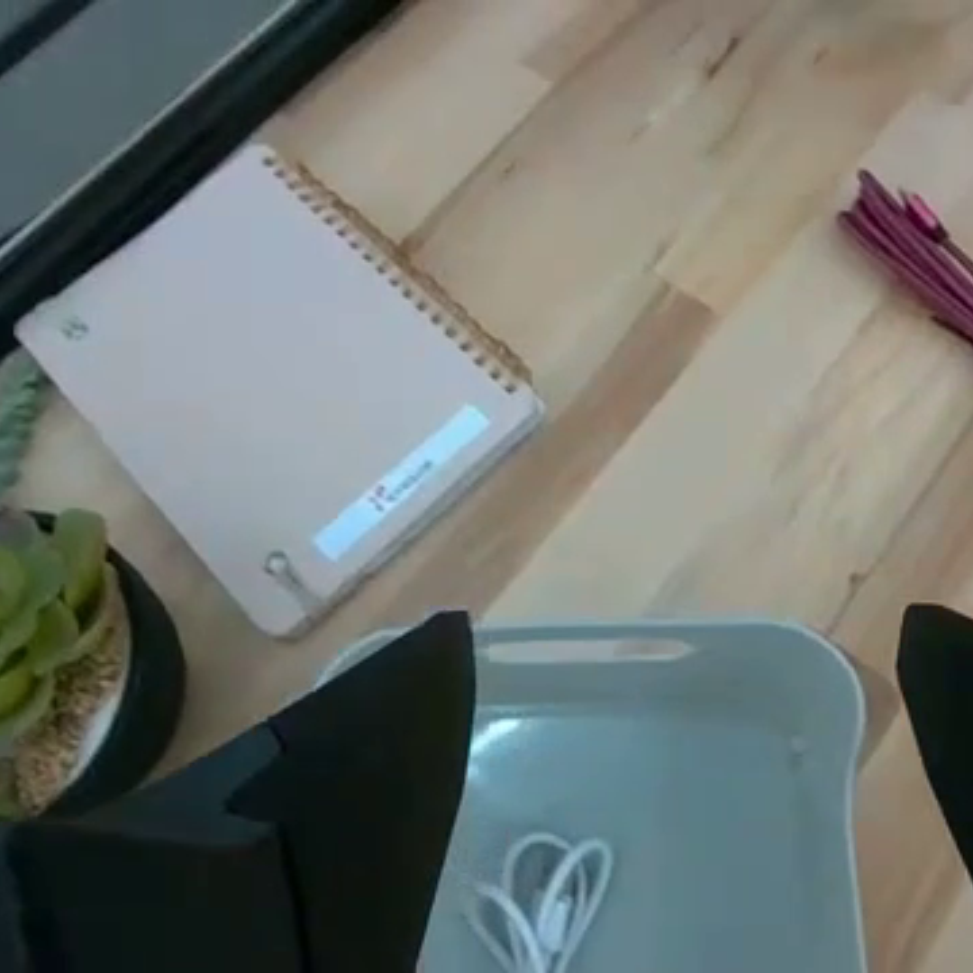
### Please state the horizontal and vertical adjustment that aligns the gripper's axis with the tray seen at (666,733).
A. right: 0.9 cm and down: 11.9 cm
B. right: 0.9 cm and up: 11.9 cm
A

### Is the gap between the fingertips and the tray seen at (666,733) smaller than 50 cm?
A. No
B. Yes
B

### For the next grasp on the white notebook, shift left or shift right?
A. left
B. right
A

